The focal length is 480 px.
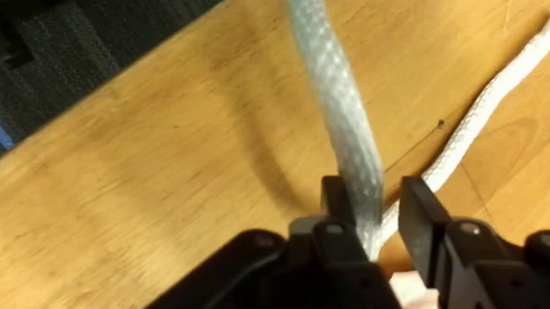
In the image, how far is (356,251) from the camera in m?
0.116

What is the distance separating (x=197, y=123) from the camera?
0.263 metres

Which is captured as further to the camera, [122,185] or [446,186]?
[446,186]

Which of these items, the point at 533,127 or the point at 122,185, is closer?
the point at 122,185

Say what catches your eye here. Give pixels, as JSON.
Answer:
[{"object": "rope", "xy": [336, 81]}]

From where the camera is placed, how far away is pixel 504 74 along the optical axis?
1.072 feet

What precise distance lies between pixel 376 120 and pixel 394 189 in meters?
0.049

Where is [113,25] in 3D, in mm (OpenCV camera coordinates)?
(-348, -278, 1046)

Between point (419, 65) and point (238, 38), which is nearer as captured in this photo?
point (238, 38)

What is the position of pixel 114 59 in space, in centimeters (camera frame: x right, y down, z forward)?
(-35.0, -20.8, 106.0)

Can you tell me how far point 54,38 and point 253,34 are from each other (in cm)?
88.6

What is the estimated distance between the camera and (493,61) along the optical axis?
1.073ft

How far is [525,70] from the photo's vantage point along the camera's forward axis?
33.3 cm

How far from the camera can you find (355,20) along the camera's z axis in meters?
0.284

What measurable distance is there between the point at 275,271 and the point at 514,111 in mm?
291

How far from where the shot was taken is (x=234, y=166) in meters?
0.275

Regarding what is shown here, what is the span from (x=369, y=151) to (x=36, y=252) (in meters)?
0.179

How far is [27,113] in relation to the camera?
3.350 feet
